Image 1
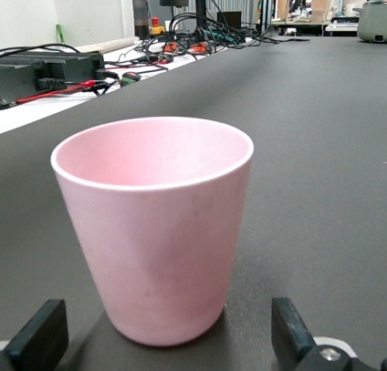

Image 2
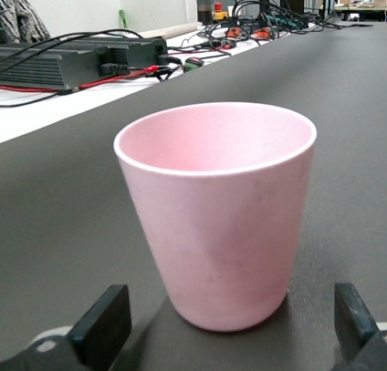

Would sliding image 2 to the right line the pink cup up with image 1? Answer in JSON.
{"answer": "no"}
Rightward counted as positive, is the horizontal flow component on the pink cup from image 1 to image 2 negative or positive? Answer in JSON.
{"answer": "positive"}
